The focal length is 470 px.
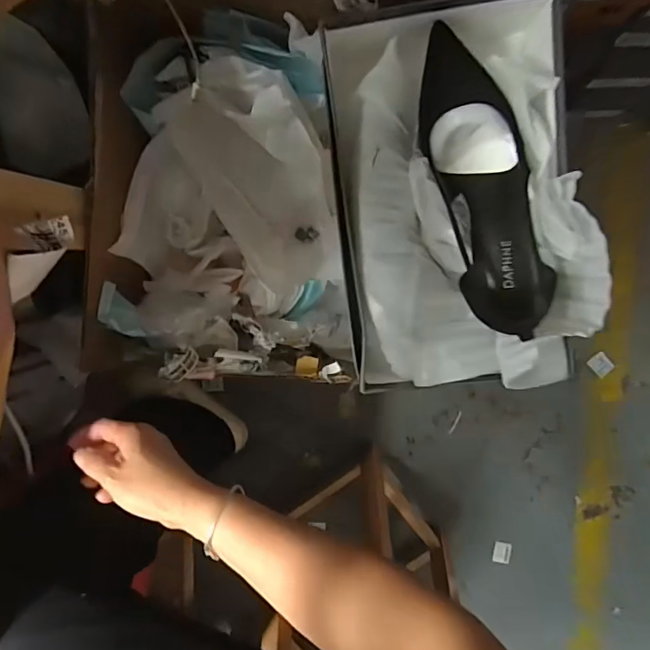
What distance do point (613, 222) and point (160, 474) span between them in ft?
3.030

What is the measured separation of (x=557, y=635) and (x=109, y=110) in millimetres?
1226

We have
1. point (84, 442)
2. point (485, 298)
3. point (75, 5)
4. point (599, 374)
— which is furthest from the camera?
point (599, 374)

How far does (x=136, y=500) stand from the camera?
37.5cm

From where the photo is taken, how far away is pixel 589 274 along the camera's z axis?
33.7cm

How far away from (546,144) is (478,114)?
57mm

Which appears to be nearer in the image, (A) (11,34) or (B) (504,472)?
(A) (11,34)

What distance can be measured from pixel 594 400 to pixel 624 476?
191mm

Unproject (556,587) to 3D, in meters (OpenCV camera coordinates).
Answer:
(0.486, 0.551, 0.977)

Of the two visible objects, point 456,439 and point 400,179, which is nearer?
point 400,179

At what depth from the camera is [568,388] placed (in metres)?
0.908

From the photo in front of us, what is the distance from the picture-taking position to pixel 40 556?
553 millimetres

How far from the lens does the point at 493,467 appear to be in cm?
97.7

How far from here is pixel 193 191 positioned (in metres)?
0.639

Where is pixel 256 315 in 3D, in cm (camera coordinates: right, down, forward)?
(-9.3, -1.2, 62.7)

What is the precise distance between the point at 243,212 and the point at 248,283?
95mm

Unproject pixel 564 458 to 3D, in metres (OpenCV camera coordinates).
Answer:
(0.490, 0.273, 0.951)

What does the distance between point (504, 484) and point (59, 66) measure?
1.033 metres

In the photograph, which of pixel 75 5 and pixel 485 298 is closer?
pixel 485 298

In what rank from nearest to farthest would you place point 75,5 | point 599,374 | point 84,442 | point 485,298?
point 485,298 → point 84,442 → point 75,5 → point 599,374

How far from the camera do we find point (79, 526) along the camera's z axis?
585mm

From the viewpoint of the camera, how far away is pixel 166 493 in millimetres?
372

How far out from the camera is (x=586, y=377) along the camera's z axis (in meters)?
0.925
